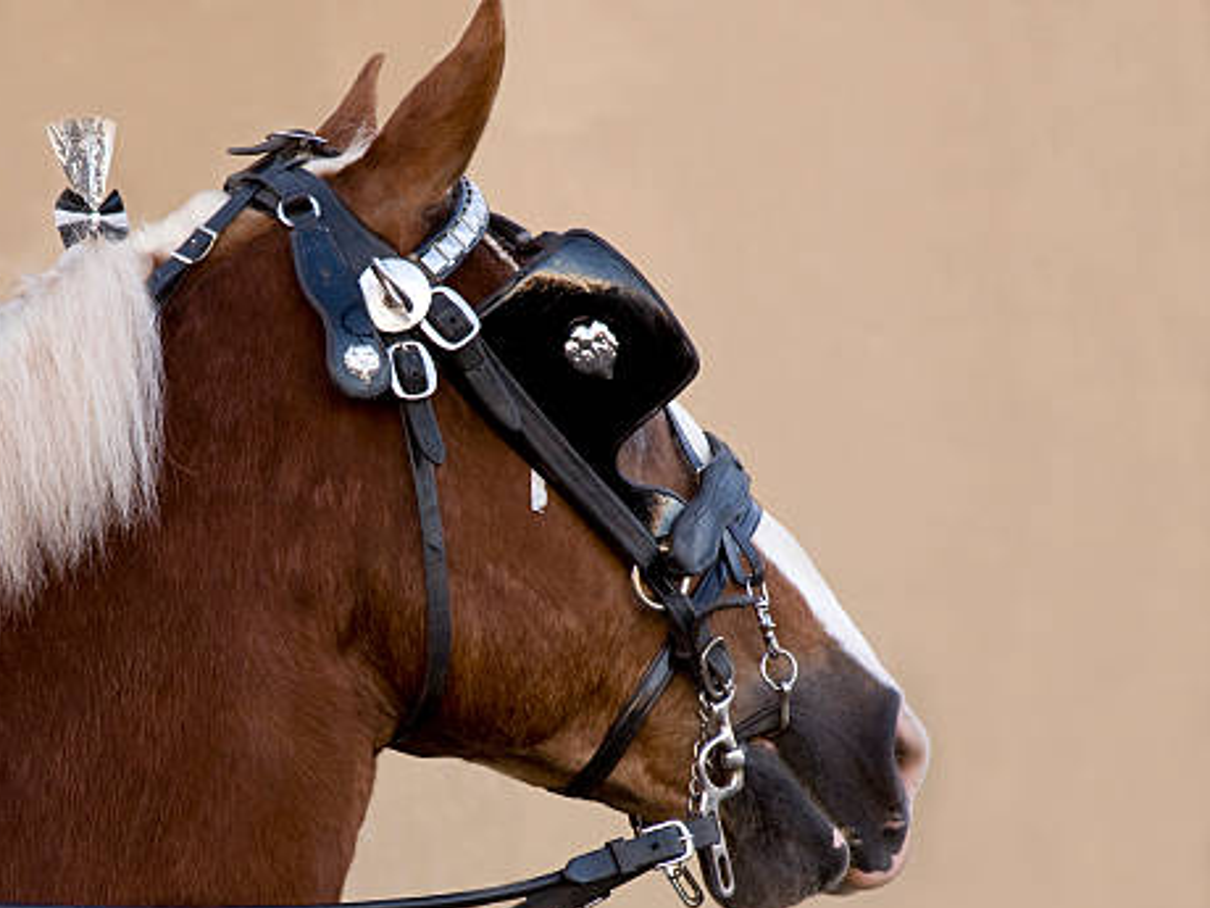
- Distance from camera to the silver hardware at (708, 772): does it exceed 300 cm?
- No.
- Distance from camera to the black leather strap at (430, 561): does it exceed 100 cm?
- Yes.
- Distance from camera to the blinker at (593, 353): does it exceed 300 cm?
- No.
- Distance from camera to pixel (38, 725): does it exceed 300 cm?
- No.
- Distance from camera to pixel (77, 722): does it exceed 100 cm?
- Yes.
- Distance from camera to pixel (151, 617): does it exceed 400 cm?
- No.
